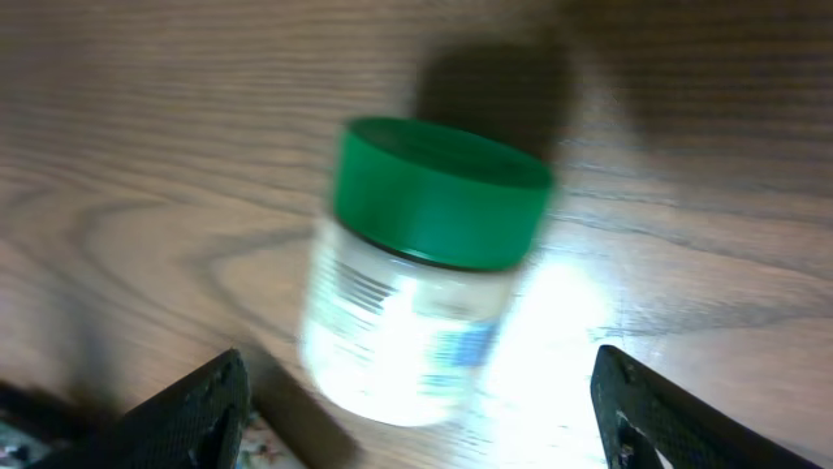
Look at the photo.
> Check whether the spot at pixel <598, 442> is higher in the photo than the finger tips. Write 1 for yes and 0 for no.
0
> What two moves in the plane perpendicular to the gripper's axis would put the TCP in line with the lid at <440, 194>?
0.6 cm to the right, 3.8 cm up
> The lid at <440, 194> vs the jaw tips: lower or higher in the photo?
higher
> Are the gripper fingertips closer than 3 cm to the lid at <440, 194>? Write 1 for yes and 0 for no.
0
